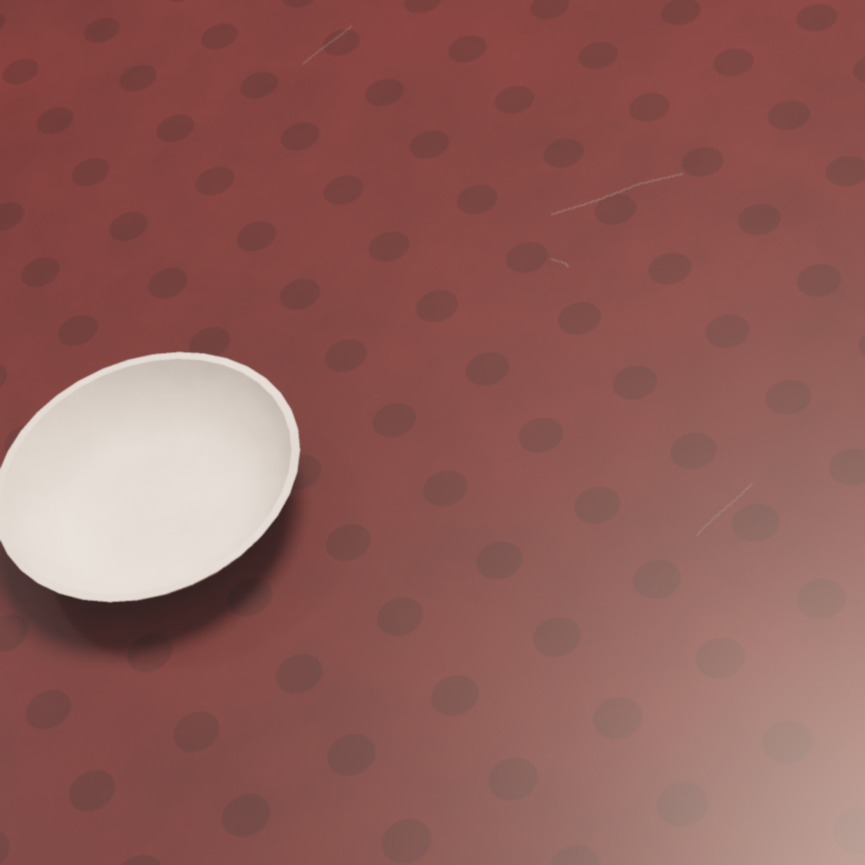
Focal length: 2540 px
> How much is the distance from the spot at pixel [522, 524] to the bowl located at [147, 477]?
~14.5 centimeters
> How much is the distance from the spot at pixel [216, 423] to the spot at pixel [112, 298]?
~9.2 centimeters
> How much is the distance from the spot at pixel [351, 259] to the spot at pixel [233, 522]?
~13.5 centimeters
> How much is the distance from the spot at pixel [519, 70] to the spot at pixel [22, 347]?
~23.3 centimeters
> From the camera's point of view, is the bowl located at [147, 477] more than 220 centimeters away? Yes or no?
No
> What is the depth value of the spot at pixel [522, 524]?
~89.4 centimeters
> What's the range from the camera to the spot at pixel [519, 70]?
~104.5 centimeters
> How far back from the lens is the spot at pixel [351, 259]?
~99.5 centimeters
